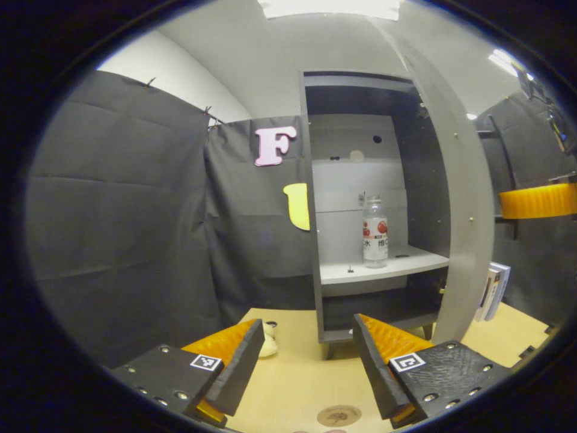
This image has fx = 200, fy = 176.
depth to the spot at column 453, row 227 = 362 mm
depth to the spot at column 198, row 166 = 1138 mm
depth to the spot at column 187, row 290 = 920 mm
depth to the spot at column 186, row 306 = 878 mm
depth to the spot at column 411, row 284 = 633 mm
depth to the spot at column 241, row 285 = 1097 mm
